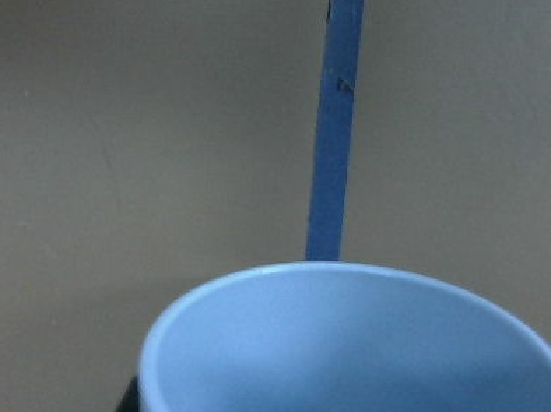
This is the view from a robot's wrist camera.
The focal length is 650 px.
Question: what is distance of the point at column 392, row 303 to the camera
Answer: 6 inches

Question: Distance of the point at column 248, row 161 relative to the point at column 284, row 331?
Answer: 2 inches

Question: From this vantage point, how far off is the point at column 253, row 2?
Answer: 7 inches

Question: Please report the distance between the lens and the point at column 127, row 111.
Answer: 7 inches

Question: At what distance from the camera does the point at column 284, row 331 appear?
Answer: 6 inches

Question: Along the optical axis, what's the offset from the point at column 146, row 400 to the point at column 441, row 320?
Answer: 1 inch

